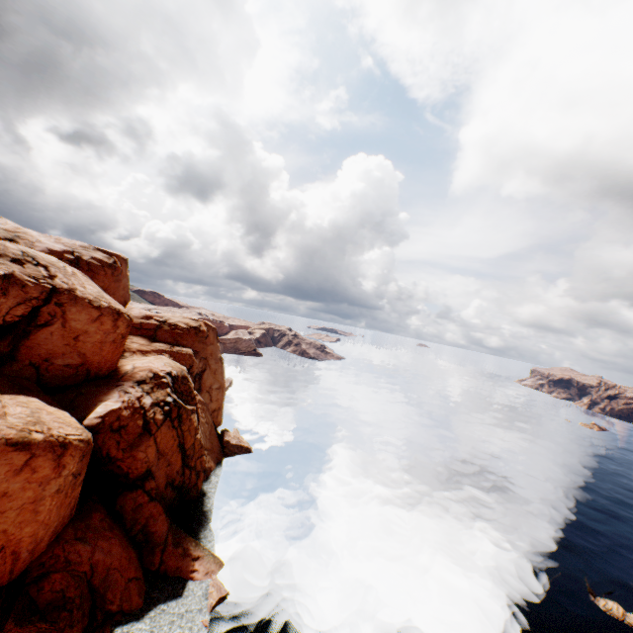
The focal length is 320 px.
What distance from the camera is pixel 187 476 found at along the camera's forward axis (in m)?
37.0

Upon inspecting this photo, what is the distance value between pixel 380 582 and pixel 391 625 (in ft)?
14.2

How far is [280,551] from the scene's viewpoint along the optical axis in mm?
33469

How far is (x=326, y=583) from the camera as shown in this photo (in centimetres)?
3073

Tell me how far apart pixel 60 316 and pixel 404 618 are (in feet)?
139

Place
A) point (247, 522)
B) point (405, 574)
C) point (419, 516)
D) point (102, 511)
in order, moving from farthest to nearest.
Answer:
point (419, 516)
point (247, 522)
point (405, 574)
point (102, 511)

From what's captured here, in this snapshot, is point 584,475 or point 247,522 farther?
point 584,475

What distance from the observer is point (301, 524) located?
3812cm

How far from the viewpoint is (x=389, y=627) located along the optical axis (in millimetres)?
27469

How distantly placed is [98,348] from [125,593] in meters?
21.6

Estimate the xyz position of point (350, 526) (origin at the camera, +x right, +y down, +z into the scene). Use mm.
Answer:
(4245, 26147, 39375)

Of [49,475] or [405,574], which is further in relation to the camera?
[405,574]

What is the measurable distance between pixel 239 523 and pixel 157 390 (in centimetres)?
1807

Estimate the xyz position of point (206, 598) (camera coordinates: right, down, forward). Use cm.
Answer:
(-936, 2396, 2686)

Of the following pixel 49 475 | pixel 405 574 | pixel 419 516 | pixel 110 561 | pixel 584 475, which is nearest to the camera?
pixel 49 475

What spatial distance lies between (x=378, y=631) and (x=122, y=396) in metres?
30.9

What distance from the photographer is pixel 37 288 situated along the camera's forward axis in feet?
92.3

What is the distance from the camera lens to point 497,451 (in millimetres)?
74500

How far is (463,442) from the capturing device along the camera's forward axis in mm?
76438

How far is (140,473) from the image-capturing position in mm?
29297

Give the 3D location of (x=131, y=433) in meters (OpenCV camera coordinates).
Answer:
(-17.43, 11.02, 29.75)

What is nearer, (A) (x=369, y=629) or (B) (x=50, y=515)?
(B) (x=50, y=515)

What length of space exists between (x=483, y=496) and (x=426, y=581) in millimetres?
25608
